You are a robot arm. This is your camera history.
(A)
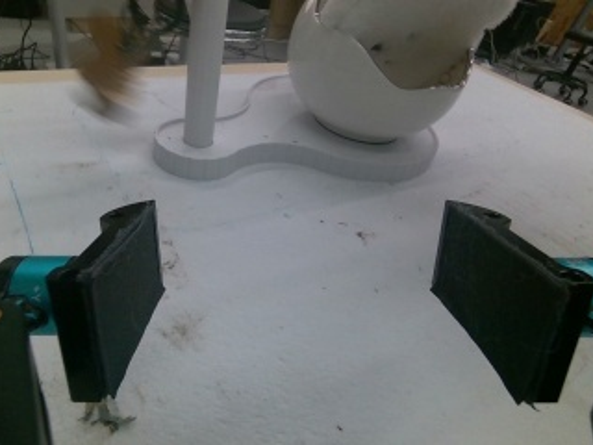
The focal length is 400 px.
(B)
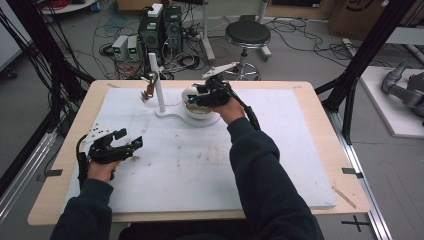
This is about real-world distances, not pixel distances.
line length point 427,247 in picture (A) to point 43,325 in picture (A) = 23 cm.
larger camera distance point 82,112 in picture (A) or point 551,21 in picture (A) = Point 551,21 in picture (A).
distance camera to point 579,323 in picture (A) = 7 cm.
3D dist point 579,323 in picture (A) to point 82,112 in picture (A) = 32 cm.
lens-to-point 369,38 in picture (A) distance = 27 cm.
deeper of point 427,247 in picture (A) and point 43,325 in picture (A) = Point 427,247 in picture (A).
